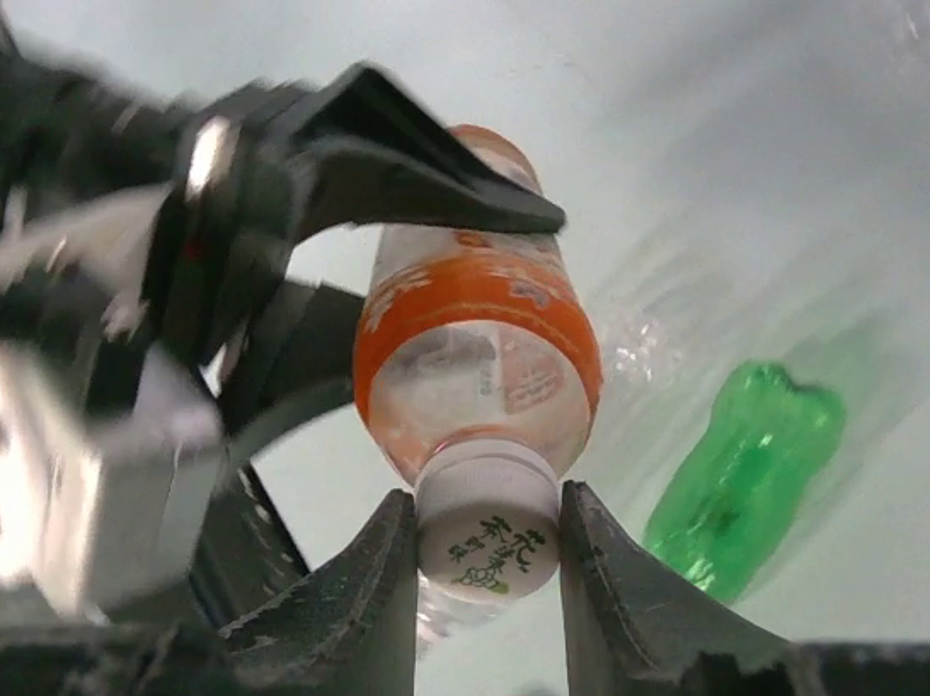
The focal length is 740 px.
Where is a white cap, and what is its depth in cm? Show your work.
Location: (486, 492)
Edge pixels: (487, 439), (487, 603)
Size in pixels = 603 - 439 = 164 px
Real size: about 3.0 cm
Depth = focal length * real size / size in pixels = 740 * 3.0 / 164 = 13.5 cm
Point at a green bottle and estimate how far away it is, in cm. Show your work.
Location: (721, 518)
Edge pixels: (694, 447), (796, 509)
Size in pixels = sqrt((796 - 694)^2 + (509 - 447)^2) = 119 px
Real size: about 5.5 cm
Depth = focal length * real size / size in pixels = 740 * 5.5 / 119 = 34.2 cm
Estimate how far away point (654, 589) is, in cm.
9.0
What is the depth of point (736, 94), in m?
0.438
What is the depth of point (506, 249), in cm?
19.6
